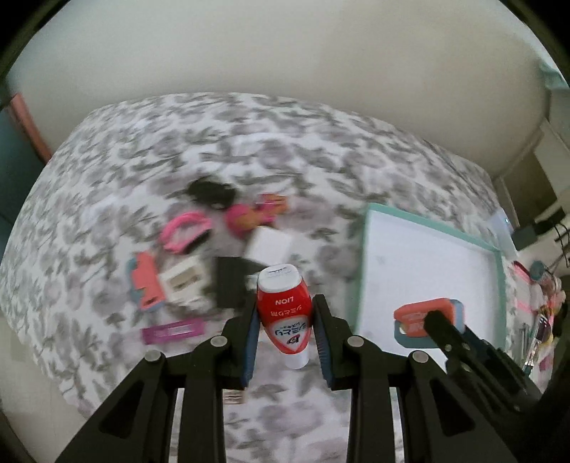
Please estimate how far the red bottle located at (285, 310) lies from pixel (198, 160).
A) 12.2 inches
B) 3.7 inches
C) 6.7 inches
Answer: A)
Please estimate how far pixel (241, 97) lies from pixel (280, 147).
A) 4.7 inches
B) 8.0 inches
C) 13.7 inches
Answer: B)
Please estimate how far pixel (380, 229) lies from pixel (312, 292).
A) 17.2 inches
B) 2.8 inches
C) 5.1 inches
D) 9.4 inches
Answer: C)
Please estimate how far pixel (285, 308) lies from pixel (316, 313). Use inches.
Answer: 0.7 inches
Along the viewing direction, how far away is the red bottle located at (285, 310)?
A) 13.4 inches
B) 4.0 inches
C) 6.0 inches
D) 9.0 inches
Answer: B)
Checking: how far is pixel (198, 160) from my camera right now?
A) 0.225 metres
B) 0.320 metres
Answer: B)
